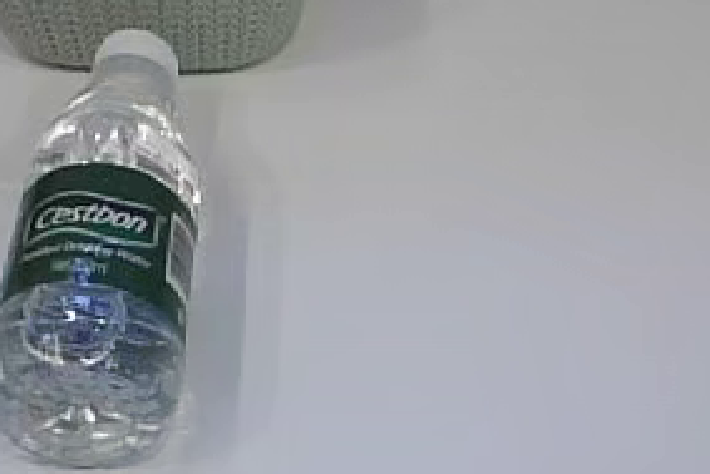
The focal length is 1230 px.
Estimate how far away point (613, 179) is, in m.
0.486
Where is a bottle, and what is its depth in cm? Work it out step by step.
Pixel: (99, 269)
Edge pixels: (10, 239), (195, 258)
Size in the image = sqrt((195 - 10)**2 + (258 - 239)**2) = 186 px
Physical size ~ 5.9 cm
Depth = focal length * physical size / size in the image = 1230 * 5.9 / 186 = 39.0 cm
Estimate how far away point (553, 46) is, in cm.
53.7
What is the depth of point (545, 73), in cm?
52.6
